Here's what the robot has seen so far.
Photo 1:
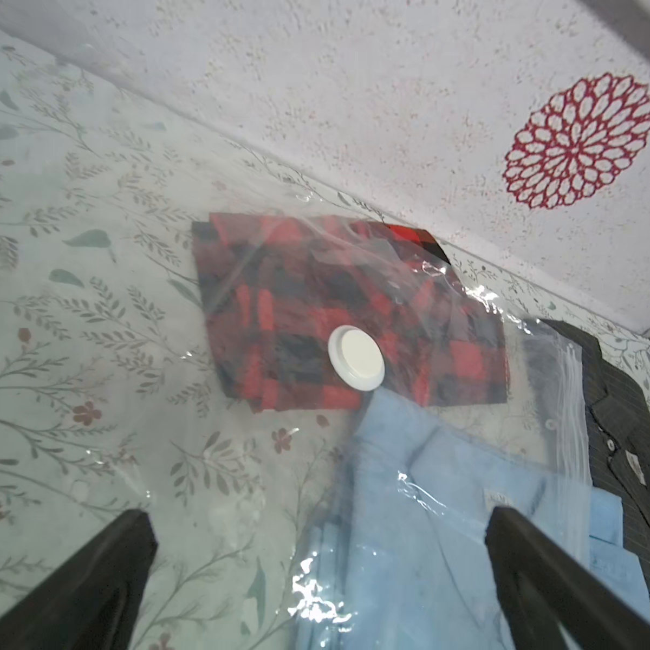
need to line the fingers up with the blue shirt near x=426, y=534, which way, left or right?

right

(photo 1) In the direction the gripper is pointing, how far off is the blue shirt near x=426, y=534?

11.0 centimeters

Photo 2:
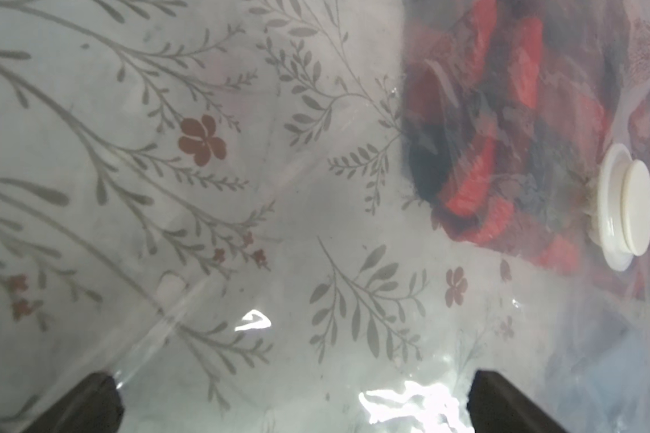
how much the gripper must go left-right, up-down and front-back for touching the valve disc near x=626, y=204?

right 13.7 centimeters, up 0.5 centimeters, forward 7.6 centimeters

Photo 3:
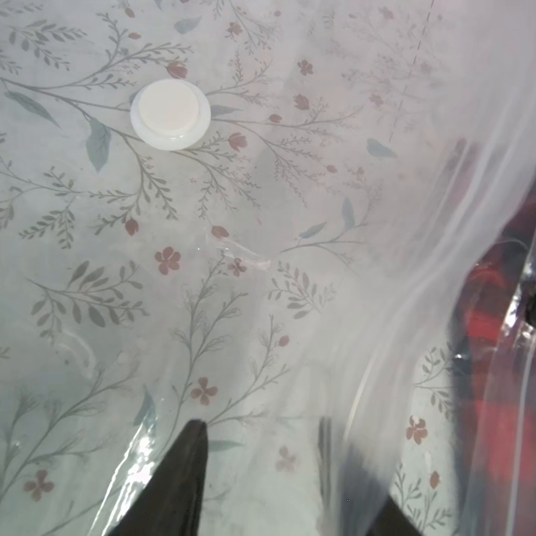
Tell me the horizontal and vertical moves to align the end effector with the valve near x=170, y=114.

left 7.3 centimeters, up 8.1 centimeters

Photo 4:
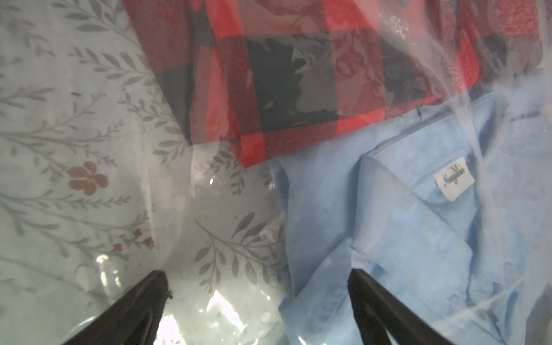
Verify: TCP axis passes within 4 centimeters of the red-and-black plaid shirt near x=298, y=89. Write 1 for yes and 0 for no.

0

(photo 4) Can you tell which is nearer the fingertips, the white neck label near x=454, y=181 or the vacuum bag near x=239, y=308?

the vacuum bag

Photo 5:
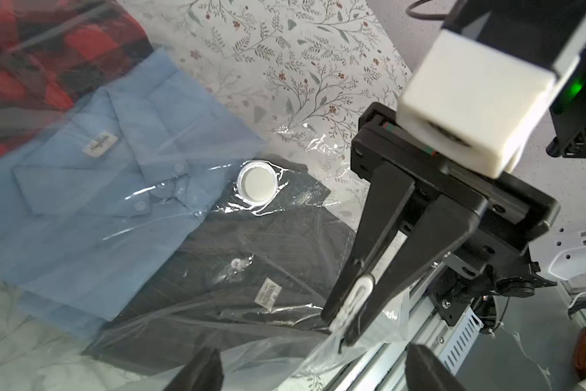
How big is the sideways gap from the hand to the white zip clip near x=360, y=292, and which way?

right 1.9 centimeters

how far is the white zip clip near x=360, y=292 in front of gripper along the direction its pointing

4.3 centimeters

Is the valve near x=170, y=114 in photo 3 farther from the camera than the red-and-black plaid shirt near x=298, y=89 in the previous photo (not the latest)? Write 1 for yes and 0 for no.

1

